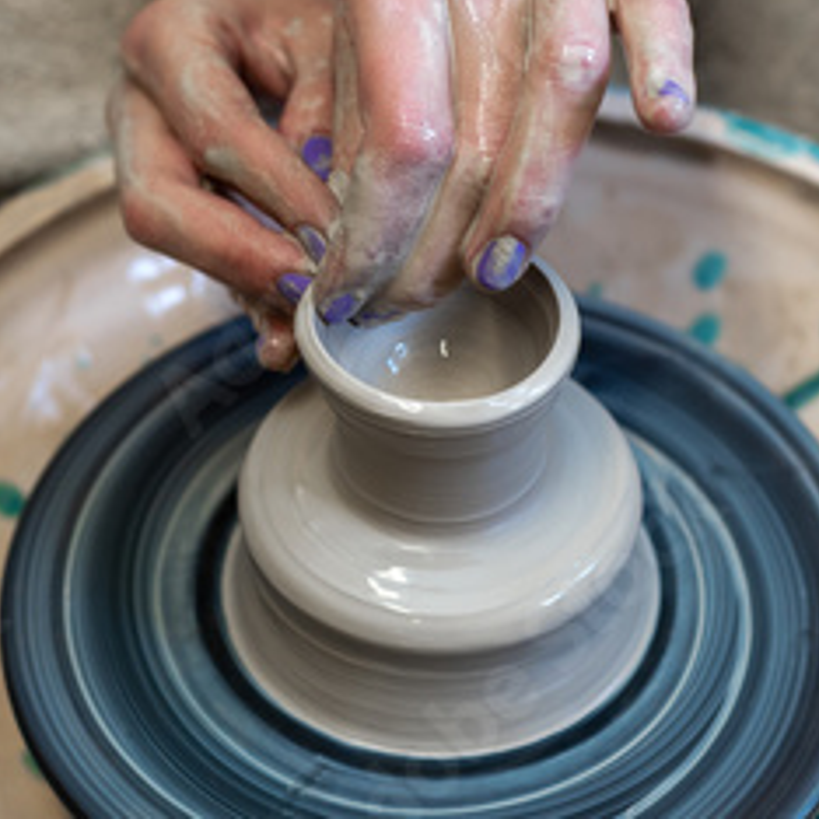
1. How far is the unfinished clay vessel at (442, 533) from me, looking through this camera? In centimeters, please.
66
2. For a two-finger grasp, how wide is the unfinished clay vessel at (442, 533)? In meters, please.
0.12
